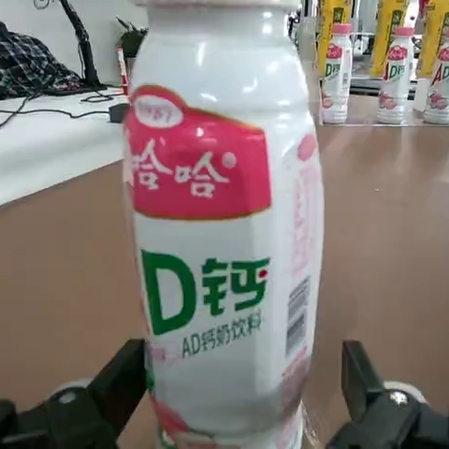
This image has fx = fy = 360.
Query: How far away is the slim white plastic drink bottle seen at (x=222, y=175) from the hand's fingertips? Use a full sentence.
Result: The straight-line distance between the gripper tips and the slim white plastic drink bottle seen at (x=222, y=175) is 9.9cm.
